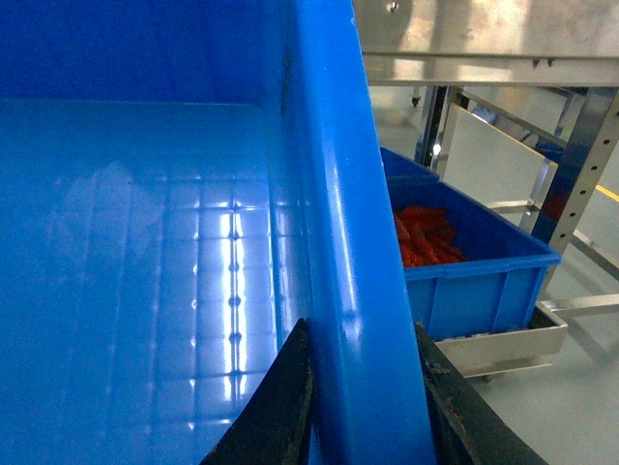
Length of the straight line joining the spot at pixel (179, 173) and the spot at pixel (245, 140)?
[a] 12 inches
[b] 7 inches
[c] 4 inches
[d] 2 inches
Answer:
[d] 2 inches
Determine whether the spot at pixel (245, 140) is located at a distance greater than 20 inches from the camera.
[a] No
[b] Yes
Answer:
[a] No
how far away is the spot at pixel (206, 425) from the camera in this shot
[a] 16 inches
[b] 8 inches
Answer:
[b] 8 inches
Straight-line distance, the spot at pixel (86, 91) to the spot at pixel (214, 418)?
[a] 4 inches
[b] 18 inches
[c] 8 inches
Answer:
[c] 8 inches
